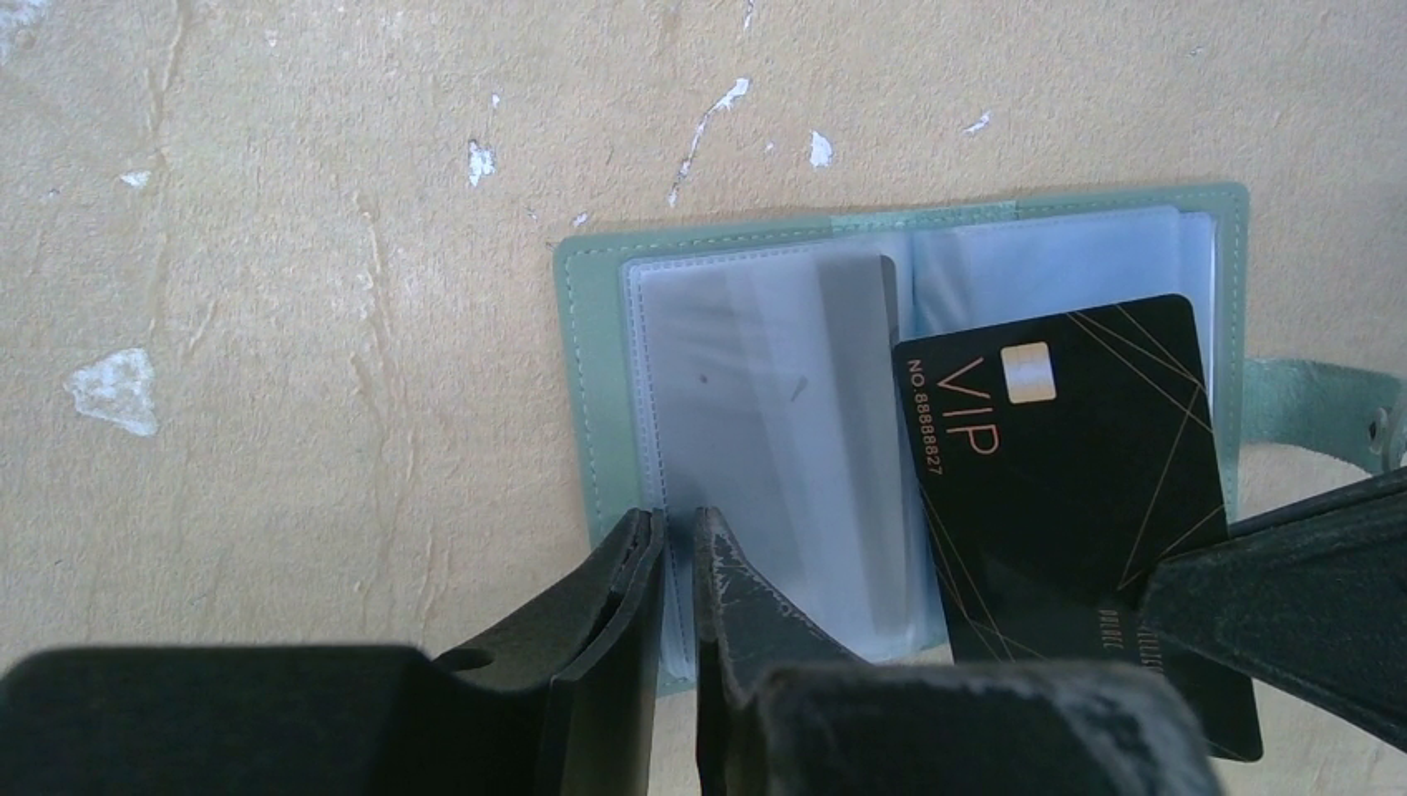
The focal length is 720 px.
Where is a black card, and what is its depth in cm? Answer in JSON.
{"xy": [1057, 415], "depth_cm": 13.2}
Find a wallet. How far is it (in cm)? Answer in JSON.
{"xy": [735, 324], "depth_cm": 14.9}
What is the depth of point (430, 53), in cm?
13.9
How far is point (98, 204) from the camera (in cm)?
13.5
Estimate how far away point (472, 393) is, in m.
0.150
